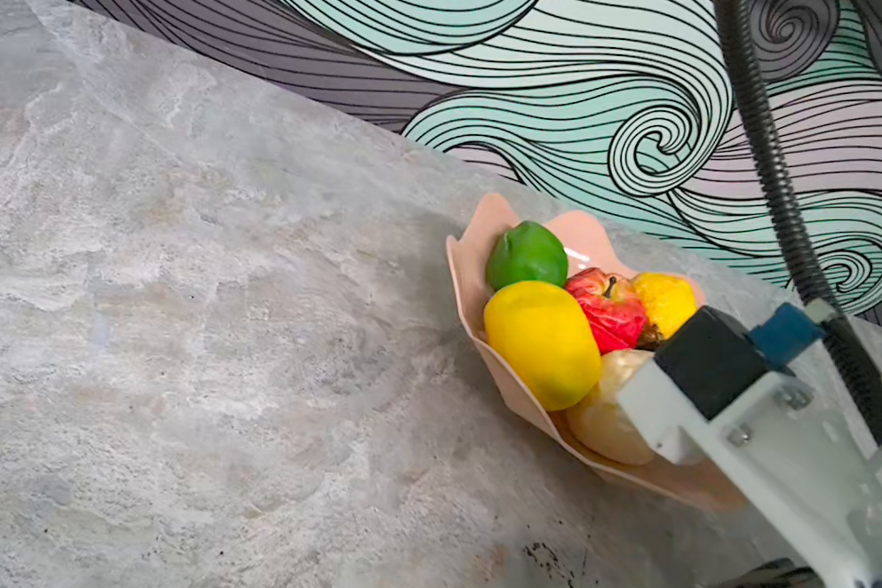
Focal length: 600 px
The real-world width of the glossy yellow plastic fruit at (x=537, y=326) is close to 0.073 m.
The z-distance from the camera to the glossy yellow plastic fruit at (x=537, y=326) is 0.342 m.
